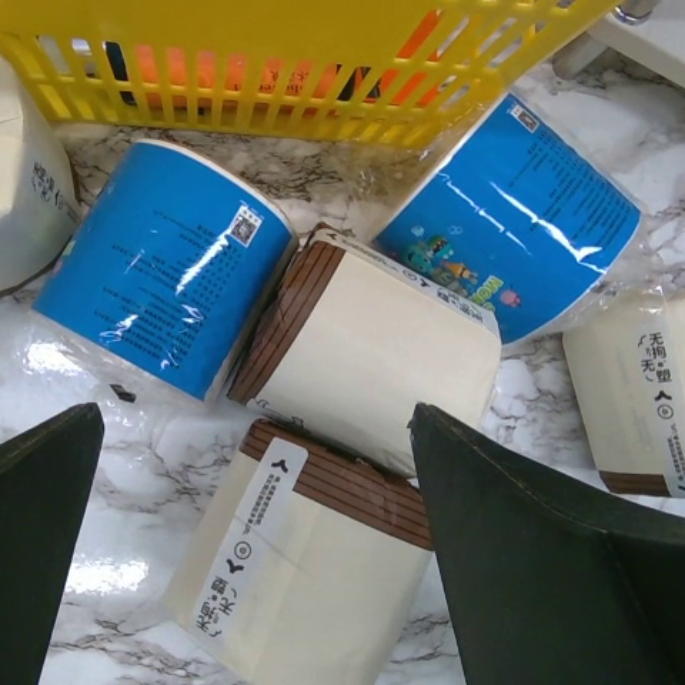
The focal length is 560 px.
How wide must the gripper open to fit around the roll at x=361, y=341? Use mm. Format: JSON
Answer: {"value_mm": 112}
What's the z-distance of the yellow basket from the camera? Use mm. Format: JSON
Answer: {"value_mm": 280}
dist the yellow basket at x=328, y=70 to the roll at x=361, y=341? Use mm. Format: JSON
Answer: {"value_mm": 140}
